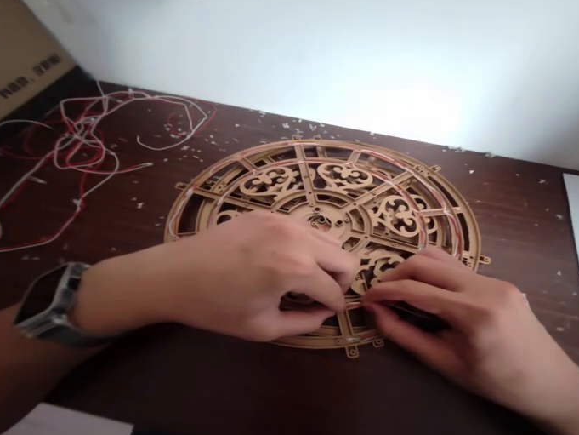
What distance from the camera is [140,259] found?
0.16 meters

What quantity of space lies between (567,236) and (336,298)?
267mm

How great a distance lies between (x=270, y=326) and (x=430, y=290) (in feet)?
0.32

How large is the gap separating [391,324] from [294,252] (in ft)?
0.34

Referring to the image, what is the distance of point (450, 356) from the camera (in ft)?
0.48

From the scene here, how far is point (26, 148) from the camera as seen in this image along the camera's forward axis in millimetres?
311

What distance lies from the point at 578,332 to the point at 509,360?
15.0 centimetres

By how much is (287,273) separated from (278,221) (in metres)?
0.04

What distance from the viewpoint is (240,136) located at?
1.083 ft

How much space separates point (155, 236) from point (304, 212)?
138 mm

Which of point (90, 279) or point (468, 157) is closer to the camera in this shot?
point (90, 279)

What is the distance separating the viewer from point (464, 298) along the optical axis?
0.14m

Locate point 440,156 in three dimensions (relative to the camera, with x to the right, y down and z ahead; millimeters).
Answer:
(174, -92, 312)

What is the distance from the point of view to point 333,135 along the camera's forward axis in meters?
0.33

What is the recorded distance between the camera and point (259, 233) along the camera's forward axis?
146mm

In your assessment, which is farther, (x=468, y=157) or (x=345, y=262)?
(x=468, y=157)

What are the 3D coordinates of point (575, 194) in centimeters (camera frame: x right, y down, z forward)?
(31.0, -3.3, 27.8)

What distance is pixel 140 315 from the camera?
5.70 inches

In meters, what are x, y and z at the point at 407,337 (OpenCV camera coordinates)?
(0.076, 0.102, 0.161)

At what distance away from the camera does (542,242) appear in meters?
0.25
